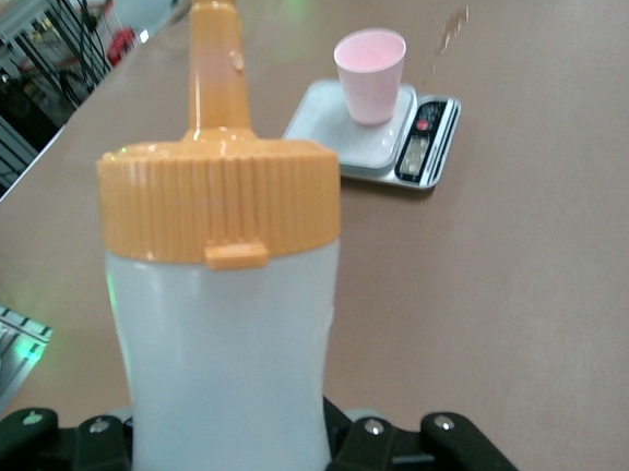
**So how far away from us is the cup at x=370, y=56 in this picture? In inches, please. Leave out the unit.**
18.5

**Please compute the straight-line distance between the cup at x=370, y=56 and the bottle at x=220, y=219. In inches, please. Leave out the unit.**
17.8

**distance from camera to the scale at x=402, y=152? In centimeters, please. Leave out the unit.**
49.8

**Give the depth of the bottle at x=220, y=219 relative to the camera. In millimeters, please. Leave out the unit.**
76

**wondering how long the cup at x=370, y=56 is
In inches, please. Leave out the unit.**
4.2

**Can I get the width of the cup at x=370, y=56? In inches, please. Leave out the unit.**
2.6

